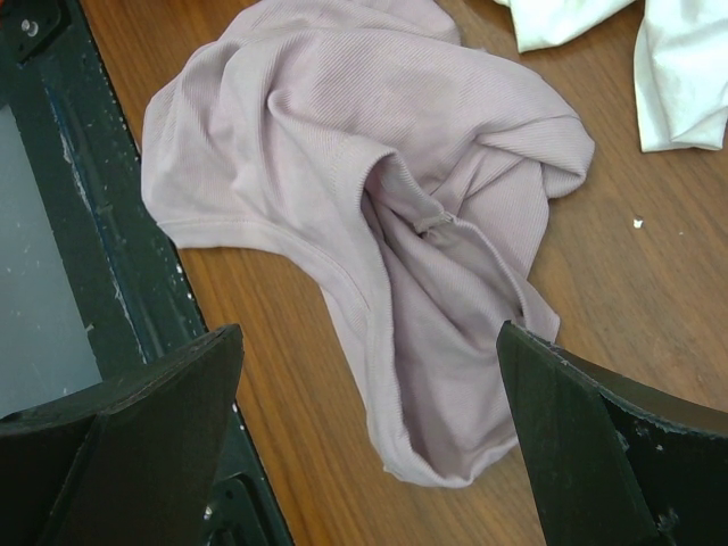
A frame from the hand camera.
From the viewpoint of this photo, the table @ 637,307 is 23.7 centimetres away.
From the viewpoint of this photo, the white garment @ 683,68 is 20.6 centimetres away.
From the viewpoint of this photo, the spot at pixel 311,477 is 30.6 centimetres away.
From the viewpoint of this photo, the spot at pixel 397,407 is 24.4 centimetres away.
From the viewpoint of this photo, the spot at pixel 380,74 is 24.5 centimetres away.
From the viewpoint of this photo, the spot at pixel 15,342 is 40.5 centimetres away.
